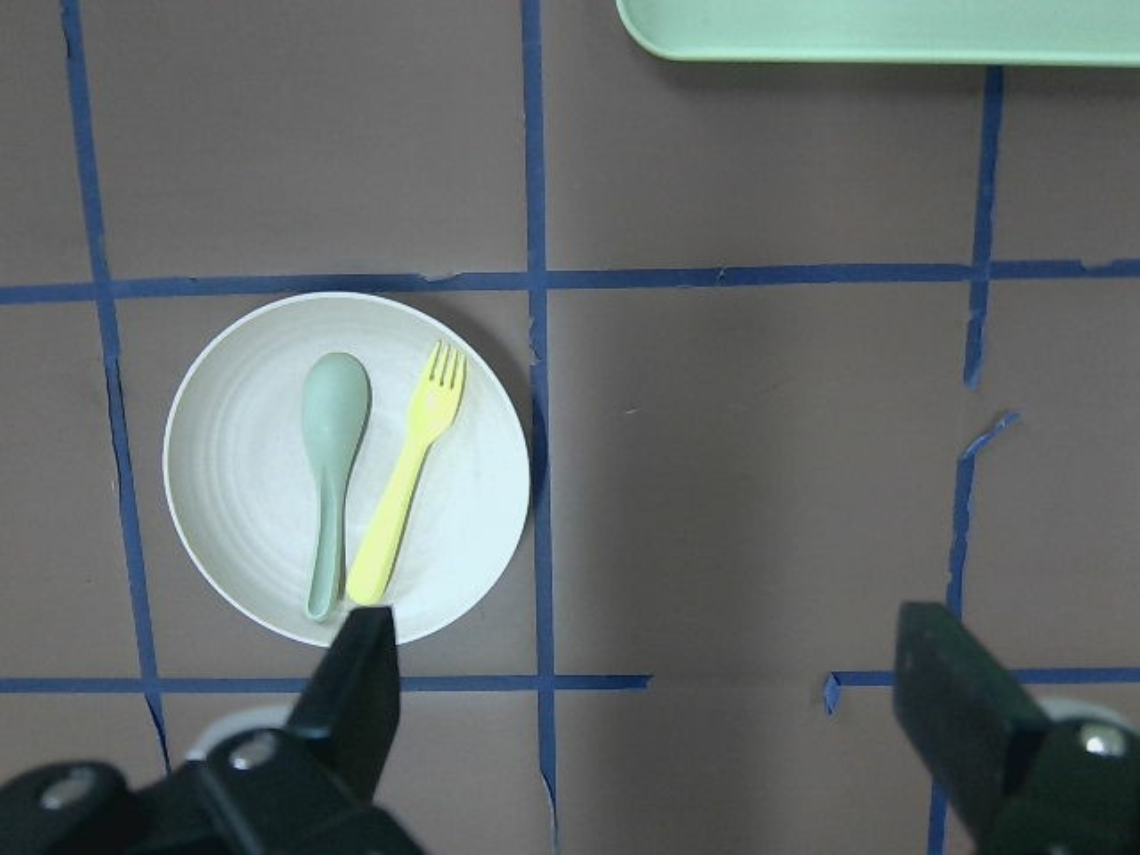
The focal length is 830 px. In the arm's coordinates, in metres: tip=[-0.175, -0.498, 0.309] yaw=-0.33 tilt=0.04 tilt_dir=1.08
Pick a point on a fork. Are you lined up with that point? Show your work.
Fork: at (437, 392)
Where the gripper would land: (614, 402)
Offset right in the image ≈ -0.097 m
Offset up in the image ≈ 0.009 m
Image right, in the arm's axes = (cos(yaw), sin(yaw)) = (cos(-0.33), sin(-0.33)) = (0.946, -0.324)
Image up, in the arm's axes = (-sin(yaw), cos(yaw)) = (0.324, 0.946)
Move = offset right × image right + offset up × image up = -0.097 × (0.946, -0.324) + 0.009 × (0.324, 0.946) = (-0.089, 0.040) m
Target = tip + move = (-0.175, -0.498) + (-0.089, 0.040) = (-0.264, -0.458) m
Length of the move = √((-0.089)² + 0.040²) = 0.098 m
Lined up (within 0.02 m)? 0.098 ≥ 0.02, so no
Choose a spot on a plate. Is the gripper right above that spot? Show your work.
Plate: at (236, 464)
Where the gripper would land: (614, 402)
Offset right in the image ≈ -0.213 m
Offset up in the image ≈ -0.030 m
Image right, in the arm's axes = (cos(yaw), sin(yaw)) = (cos(-0.33), sin(-0.33)) = (0.946, -0.324)
Image up, in the arm's axes = (-sin(yaw), cos(yaw)) = (0.324, 0.946)
Move = offset right × image right + offset up × image up = -0.213 × (0.946, -0.324) + (-0.030) × (0.324, 0.946) = (-0.211, 0.041) m
Target = tip + move = (-0.175, -0.498) + (-0.211, 0.041) = (-0.386, -0.457) m
Length of the move = √((-0.211)² + 0.041²) = 0.215 m
Lined up (within 0.02 m)? 0.215 ≥ 0.02, so no
